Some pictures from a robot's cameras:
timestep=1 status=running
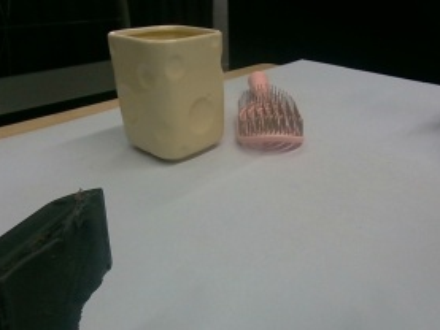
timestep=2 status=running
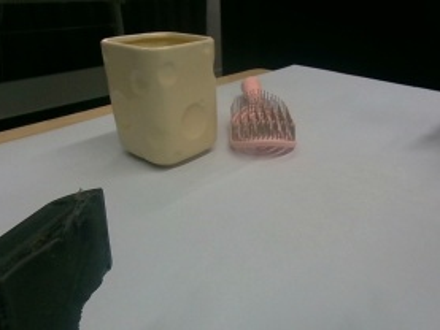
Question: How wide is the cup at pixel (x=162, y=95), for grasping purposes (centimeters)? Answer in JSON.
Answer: {"estimate_cm": 9.7}

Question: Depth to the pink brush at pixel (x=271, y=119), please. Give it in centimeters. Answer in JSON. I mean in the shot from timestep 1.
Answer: {"estimate_cm": 35.6}

